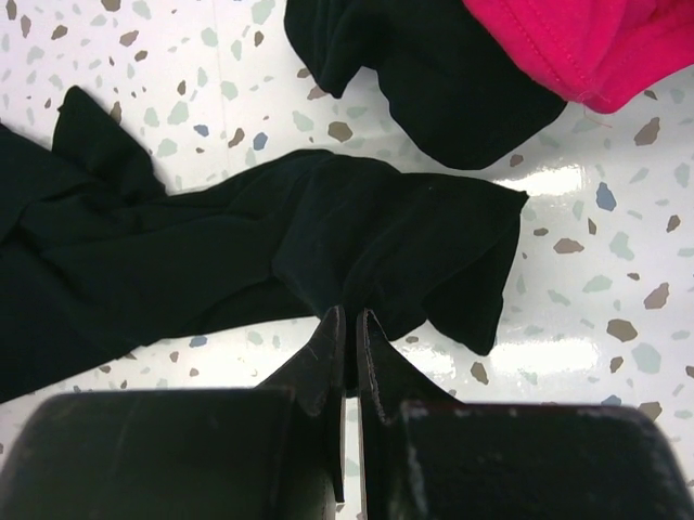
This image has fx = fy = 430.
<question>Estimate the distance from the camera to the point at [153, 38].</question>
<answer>Roughly 38.0 cm.</answer>
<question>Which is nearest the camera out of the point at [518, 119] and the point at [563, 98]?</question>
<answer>The point at [563, 98].</answer>
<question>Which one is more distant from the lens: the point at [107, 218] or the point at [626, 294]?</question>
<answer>The point at [107, 218].</answer>
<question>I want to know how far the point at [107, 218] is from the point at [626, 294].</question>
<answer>Roughly 42.0 cm.</answer>
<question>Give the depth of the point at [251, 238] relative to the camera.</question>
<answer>Roughly 34.3 cm.</answer>
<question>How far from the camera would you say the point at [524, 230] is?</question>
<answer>Roughly 32.5 cm.</answer>
